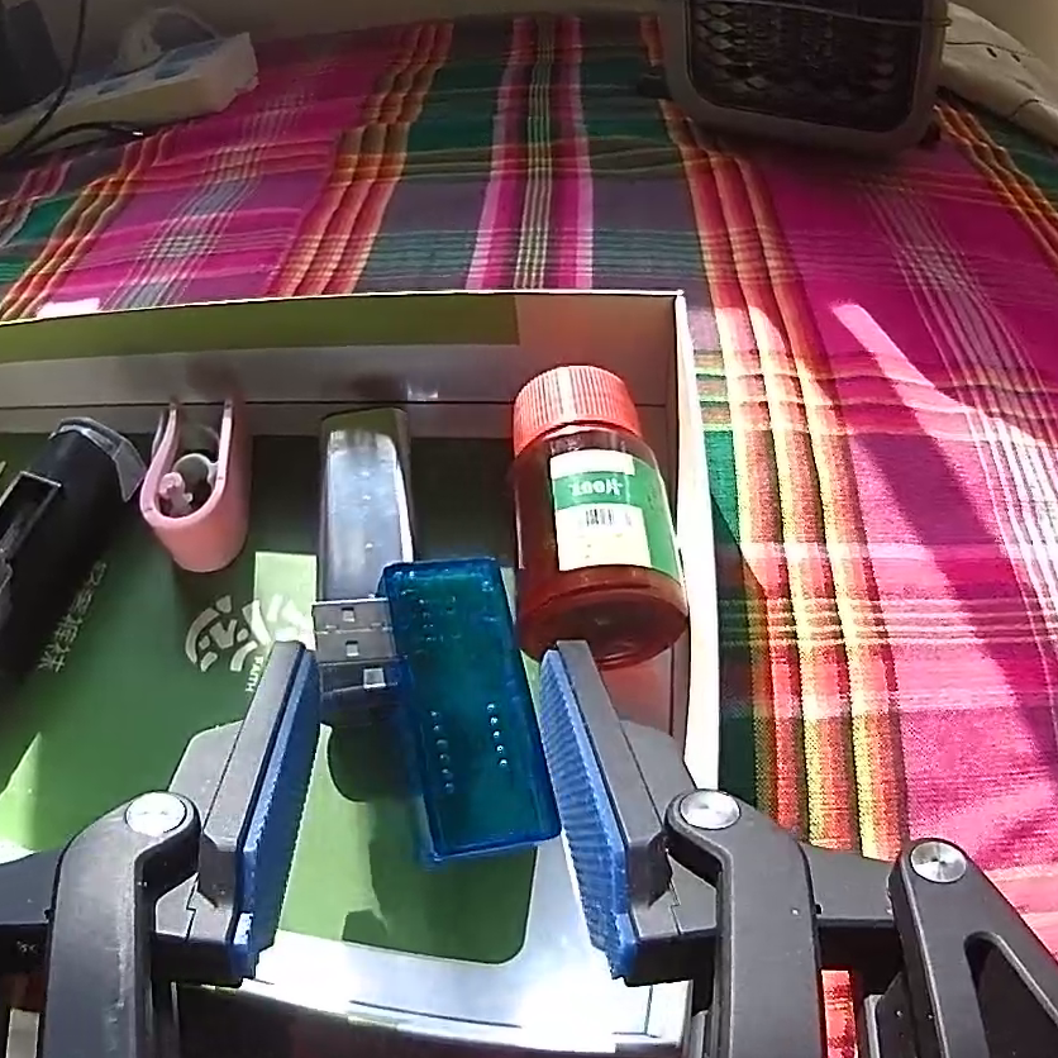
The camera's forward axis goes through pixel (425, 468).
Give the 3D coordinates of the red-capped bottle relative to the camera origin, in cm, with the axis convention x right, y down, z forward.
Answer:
[2.9, 1.6, 12.5]
